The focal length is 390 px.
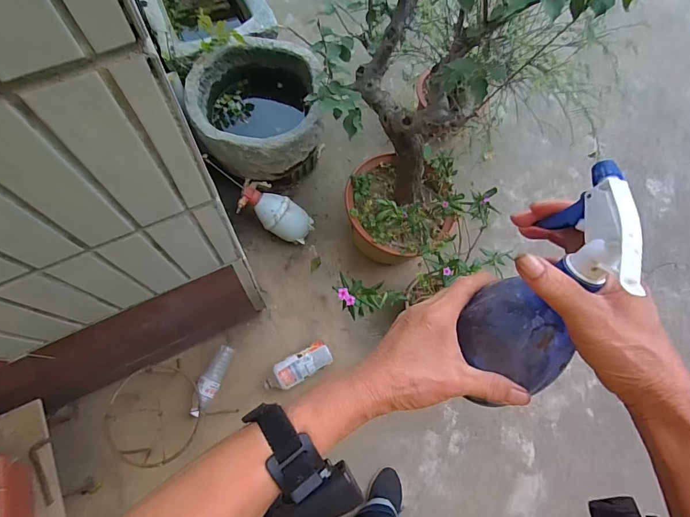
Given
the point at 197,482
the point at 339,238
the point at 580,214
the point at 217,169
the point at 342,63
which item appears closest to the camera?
the point at 197,482

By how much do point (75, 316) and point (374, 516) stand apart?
36.54 inches

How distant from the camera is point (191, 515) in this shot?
0.788 feet

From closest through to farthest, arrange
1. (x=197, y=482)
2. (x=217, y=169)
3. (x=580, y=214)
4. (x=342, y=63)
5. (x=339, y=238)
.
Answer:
(x=197, y=482)
(x=580, y=214)
(x=342, y=63)
(x=217, y=169)
(x=339, y=238)

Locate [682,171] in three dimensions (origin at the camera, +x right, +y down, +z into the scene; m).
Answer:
(1.340, -0.347, 1.664)

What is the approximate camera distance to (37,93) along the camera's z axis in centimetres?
27.9

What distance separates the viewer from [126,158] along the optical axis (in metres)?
0.383

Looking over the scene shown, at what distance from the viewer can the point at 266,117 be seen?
1.562 metres

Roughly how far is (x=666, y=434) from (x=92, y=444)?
4.413 ft

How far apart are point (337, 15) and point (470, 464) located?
1.353m

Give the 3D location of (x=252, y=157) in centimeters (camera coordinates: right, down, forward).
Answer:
(-28.6, -30.8, 115.3)

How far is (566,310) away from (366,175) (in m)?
1.022

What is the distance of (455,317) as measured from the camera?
12.53 inches

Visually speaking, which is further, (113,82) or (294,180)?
(294,180)

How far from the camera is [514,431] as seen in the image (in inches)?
49.73

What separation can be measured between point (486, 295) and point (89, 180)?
40.3 cm

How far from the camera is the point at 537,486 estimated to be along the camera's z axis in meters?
1.222

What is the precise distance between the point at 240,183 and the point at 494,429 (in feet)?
3.747

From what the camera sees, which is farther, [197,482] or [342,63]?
[342,63]

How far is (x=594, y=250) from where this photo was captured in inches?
10.40

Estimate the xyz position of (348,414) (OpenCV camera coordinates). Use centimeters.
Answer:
(0.1, 11.7, 29.1)

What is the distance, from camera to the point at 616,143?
5.275 ft

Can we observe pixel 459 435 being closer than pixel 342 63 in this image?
No
